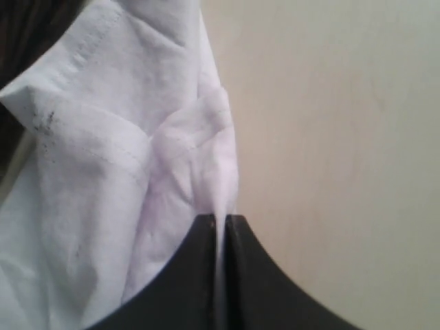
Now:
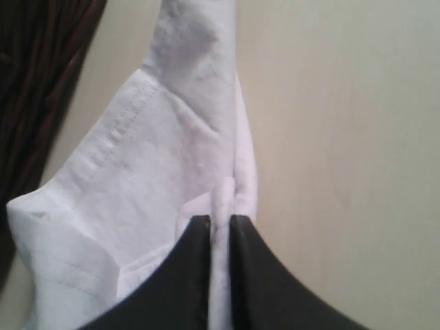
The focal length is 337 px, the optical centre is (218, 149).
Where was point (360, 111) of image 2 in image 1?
[405, 22]
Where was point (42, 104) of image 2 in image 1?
out of view
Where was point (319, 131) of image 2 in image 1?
[362, 38]
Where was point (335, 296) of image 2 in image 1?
[363, 187]
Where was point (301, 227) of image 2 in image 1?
[335, 126]
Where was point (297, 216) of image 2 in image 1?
[332, 116]
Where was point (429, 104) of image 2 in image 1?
out of view
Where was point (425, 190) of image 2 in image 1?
out of view
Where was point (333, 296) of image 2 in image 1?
[361, 187]
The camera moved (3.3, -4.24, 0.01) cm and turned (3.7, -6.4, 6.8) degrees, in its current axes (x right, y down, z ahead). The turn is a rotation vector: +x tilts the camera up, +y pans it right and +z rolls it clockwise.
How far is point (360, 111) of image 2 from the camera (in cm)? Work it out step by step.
Same point in image 1: (405, 22)
Lens distortion: small
Without the rotation = (405, 22) rotated by (-3.7, 6.4, -6.8) degrees = (436, 14)
Disparity in y = 14 - 111 = -97 px
Pixels from centre = 14 - 149 = -135 px
Depth = (focal length × move down - pixels from centre × move ahead) / disparity = (337 × (-4.24) - (-135) × 0.01) / (-97) = (-1428.88 - (-1.35)) / (-97) = -1427.53 / (-97) = 14.7 cm
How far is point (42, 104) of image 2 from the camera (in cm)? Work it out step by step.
Same point in image 1: out of view, so can't triangulate
Estimated depth ≈ 22.5 cm
